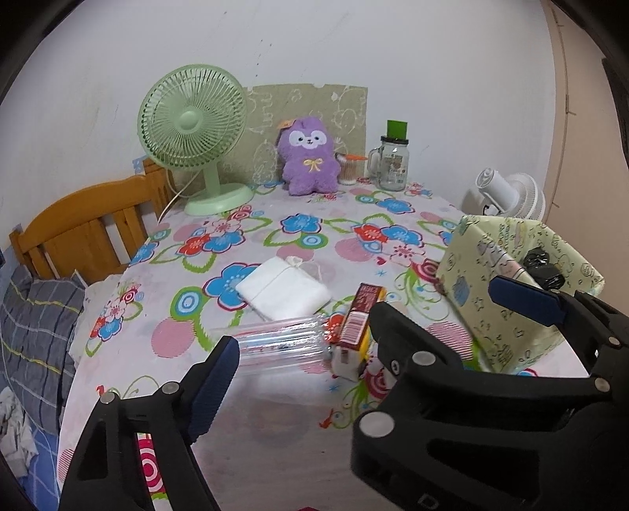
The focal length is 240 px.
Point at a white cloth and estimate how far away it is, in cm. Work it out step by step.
Position in the image: (280, 291)
Endpoints: (258, 312), (307, 273)
Size in the image = √((307 - 258)² + (312 - 273)²) = 63 px
True size ≈ 6.8 cm
Depth = focal length × true size / size in the image = 240 × 6.8 / 63 = 25.9 cm
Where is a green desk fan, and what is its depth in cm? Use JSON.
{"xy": [193, 114], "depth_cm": 30.9}
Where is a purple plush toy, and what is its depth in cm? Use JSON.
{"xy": [306, 149], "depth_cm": 50.8}
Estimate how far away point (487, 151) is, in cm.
68.0
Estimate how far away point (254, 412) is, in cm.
16.7
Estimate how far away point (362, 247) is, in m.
0.359
